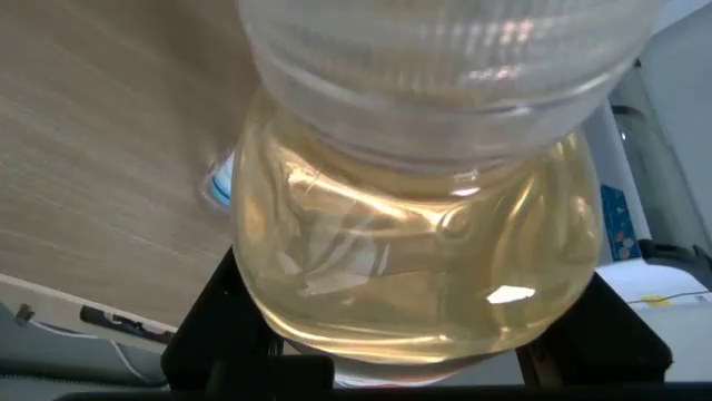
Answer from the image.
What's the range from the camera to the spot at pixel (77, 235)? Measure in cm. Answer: The distance between the lens and the spot at pixel (77, 235) is 29.8 centimetres.
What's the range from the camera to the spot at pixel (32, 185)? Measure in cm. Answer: The spot at pixel (32, 185) is at a depth of 29.1 centimetres.
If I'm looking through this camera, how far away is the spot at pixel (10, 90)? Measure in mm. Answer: The camera sees the spot at pixel (10, 90) at a depth of 304 millimetres.
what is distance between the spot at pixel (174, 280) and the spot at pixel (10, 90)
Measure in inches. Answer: The distance of the spot at pixel (174, 280) from the spot at pixel (10, 90) is about 8.4 inches.
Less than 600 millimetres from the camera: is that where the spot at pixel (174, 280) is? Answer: yes
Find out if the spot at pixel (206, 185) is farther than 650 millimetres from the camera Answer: no
